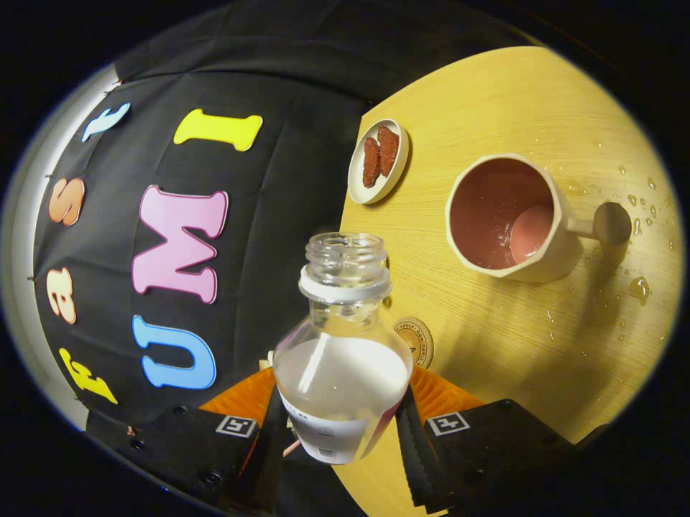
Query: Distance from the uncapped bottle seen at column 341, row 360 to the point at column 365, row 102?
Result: ~1.021 metres
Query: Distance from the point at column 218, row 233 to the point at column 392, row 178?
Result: ~0.511 metres
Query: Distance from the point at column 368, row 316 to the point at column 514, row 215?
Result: ~0.168 metres
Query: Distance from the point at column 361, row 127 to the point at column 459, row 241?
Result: ~0.713 metres
